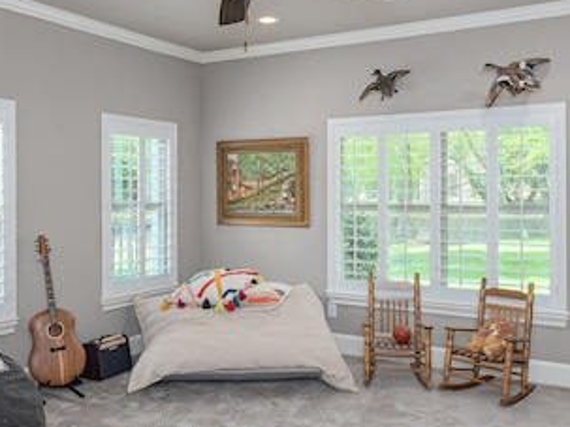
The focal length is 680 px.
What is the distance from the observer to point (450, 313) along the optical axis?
530cm

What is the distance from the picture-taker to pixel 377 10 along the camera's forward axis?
4.95 metres

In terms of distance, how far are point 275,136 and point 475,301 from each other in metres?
2.20

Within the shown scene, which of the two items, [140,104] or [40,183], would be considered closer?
[40,183]

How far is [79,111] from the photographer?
510 cm

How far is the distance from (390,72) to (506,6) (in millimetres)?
986

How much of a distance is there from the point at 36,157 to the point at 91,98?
27.8 inches

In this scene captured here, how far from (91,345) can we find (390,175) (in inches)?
105

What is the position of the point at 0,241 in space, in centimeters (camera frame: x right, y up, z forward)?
(-191, -19, 447)

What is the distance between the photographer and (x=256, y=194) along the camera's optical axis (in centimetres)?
615

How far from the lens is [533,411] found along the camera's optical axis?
4.43 metres

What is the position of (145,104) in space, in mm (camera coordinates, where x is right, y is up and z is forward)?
(-1189, 925, 5752)

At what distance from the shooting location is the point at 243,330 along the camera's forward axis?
4.72 metres

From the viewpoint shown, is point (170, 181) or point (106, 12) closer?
point (106, 12)

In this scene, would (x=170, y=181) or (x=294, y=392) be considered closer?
(x=294, y=392)

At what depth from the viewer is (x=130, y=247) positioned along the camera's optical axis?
5.59m

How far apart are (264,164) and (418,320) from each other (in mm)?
1994

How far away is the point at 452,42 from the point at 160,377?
10.7 ft

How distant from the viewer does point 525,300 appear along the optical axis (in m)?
4.80

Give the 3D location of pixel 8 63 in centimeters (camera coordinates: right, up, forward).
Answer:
(-188, 102, 454)

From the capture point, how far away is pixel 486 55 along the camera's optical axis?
17.0 feet
